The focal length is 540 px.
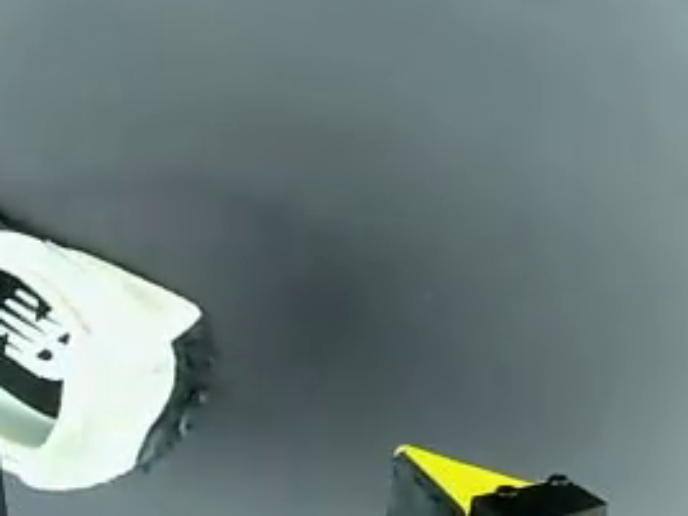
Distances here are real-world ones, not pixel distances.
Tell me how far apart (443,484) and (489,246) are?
18.8cm

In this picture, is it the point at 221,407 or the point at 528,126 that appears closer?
the point at 221,407

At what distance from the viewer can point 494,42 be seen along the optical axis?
0.922 ft

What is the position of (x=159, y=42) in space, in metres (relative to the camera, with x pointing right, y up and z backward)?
(-0.093, 0.116, -0.258)

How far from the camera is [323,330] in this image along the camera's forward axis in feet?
0.821

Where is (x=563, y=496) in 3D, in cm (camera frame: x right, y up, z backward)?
(3.8, -3.8, -7.8)

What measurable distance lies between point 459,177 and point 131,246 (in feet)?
0.542

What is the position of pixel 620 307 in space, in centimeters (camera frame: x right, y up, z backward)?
(15.5, -2.7, -27.1)

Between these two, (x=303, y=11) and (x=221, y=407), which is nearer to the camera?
(x=221, y=407)

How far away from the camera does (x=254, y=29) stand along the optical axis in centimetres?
26.5

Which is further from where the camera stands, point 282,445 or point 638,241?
point 638,241

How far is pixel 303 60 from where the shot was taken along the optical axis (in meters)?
0.266

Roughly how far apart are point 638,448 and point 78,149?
0.348 metres

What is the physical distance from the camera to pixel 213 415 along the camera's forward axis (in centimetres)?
24.0

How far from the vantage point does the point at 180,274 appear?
9.66 inches

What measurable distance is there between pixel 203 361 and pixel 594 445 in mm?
213

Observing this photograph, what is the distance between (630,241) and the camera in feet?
0.908

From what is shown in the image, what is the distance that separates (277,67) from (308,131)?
0.126 ft

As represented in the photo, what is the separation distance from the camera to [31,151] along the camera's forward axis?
243 millimetres

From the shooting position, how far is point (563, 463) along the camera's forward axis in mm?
258

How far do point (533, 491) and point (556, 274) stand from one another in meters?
0.205
